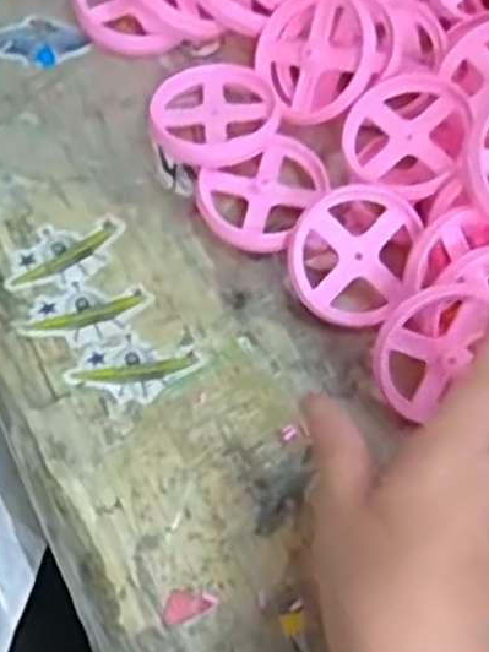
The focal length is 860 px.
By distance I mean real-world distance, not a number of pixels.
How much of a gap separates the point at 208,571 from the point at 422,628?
0.127 m

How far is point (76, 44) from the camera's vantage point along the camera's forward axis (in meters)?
0.478

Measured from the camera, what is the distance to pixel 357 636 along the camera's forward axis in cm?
25.9

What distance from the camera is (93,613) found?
34.9 cm

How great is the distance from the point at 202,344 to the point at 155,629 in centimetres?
13.3

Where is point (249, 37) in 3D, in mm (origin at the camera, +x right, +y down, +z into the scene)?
(2, -152, 482)

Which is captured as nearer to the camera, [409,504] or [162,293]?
[409,504]

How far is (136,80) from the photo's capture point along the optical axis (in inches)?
18.61

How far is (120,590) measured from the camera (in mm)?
350

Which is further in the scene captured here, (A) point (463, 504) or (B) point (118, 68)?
(B) point (118, 68)

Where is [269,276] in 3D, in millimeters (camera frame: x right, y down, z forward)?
(12, -24, 427)

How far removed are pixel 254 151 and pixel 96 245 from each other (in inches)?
3.62

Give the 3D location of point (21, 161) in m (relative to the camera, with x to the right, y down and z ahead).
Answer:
(-0.111, -0.081, 0.440)

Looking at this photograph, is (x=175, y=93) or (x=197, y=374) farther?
(x=175, y=93)

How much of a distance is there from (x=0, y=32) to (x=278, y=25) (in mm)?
146

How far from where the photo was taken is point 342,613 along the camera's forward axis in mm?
266

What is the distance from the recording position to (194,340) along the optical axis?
1.339 ft

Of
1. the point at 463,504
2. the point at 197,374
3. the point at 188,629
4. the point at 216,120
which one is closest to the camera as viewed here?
the point at 463,504

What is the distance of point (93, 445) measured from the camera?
0.378 meters

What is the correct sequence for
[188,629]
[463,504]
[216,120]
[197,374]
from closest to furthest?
[463,504] < [188,629] < [197,374] < [216,120]

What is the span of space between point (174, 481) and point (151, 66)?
0.757 ft

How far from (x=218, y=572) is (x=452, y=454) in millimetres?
125

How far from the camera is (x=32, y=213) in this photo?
42.6 cm
